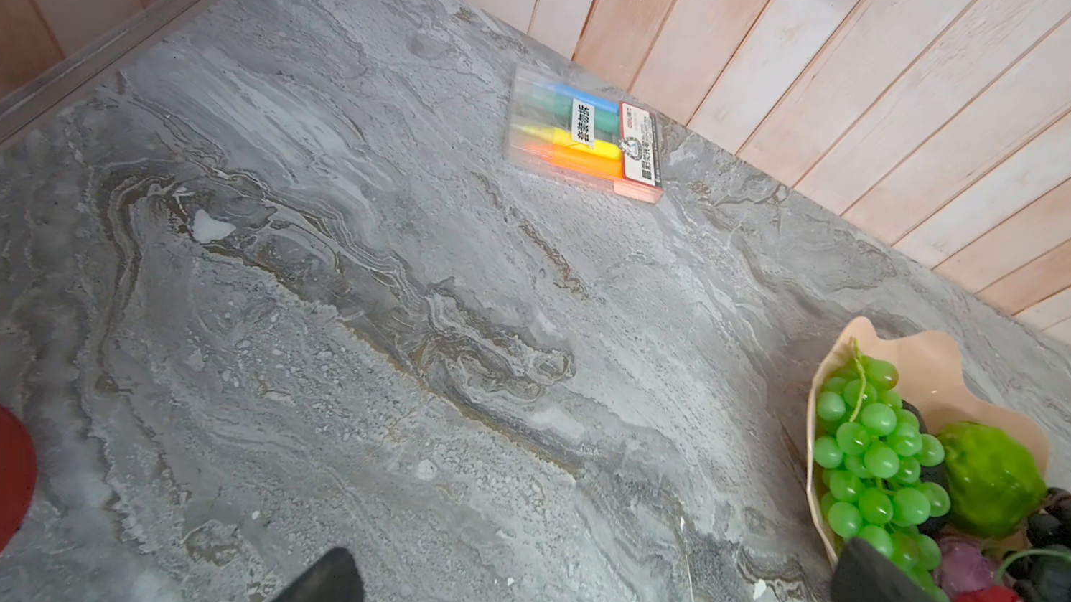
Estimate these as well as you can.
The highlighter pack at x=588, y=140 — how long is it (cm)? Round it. Approx. 13 cm.
